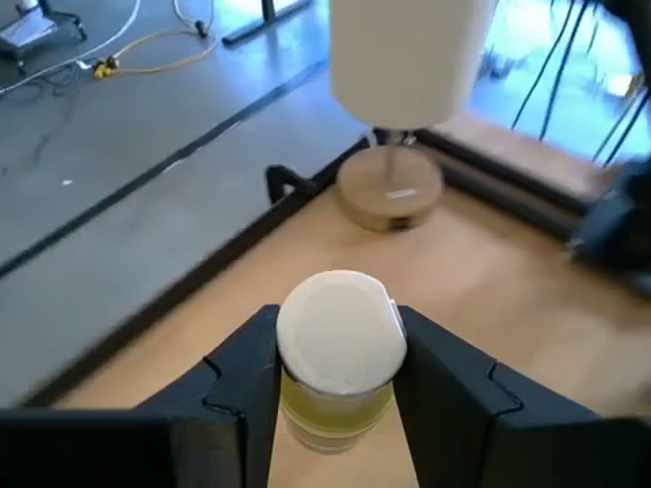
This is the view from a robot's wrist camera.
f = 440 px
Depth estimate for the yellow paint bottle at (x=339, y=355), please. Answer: I'd estimate 0.088 m.
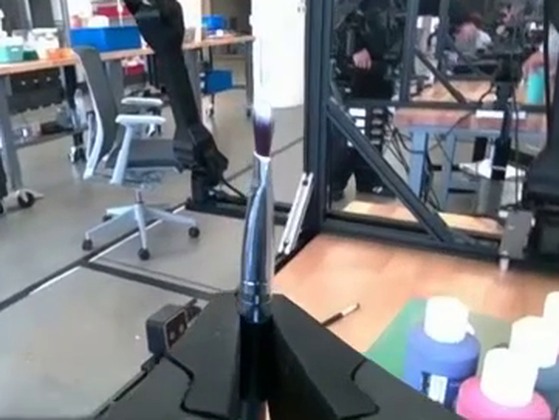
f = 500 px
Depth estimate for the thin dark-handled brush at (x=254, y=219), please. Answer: I'd estimate 0.100 m.
